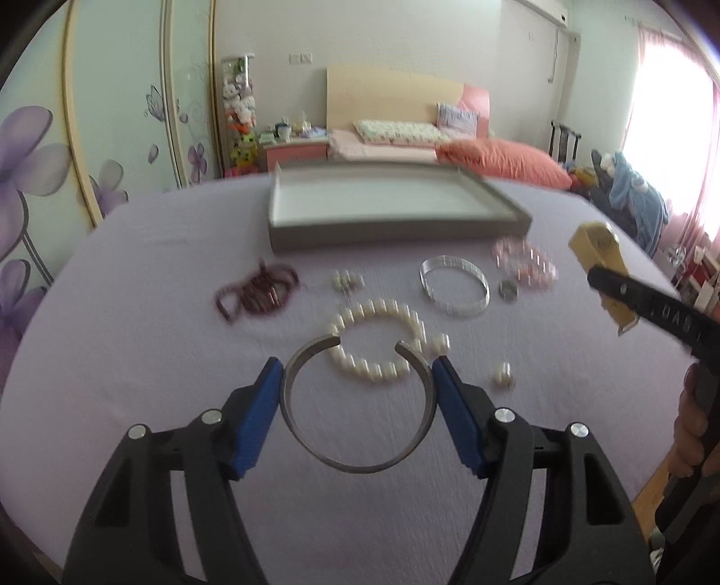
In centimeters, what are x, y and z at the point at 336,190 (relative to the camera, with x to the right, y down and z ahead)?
(-3.3, -15.1, 38.3)

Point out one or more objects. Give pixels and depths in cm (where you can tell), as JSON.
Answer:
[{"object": "dark red bead strand", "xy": [257, 293]}, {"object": "open silver cuff bracelet", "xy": [360, 468]}, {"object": "pearl bracelet", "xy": [374, 311]}, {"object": "ring", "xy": [509, 288]}, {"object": "loose pearl", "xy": [502, 374], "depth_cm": 17.4}, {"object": "thin silver bangle", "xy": [455, 288]}]

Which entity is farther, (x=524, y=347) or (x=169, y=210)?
(x=169, y=210)

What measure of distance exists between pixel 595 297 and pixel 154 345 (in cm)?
47.3

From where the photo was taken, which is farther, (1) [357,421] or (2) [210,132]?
(2) [210,132]

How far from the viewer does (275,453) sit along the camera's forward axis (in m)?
0.135

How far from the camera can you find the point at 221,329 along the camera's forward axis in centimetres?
19.7

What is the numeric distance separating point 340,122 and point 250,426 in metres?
2.298

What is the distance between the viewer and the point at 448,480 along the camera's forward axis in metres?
0.127

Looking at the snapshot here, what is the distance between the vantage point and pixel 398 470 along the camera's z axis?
0.133m

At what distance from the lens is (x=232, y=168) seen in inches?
70.04

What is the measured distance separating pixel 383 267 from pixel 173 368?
8.00 inches

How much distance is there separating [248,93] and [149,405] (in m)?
2.124

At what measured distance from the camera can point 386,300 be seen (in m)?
0.231

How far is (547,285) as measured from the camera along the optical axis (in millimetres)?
262

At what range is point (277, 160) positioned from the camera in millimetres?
1761

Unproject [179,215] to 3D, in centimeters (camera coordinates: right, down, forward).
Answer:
(-26.4, -11.5, 33.2)

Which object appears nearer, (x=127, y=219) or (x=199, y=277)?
(x=199, y=277)
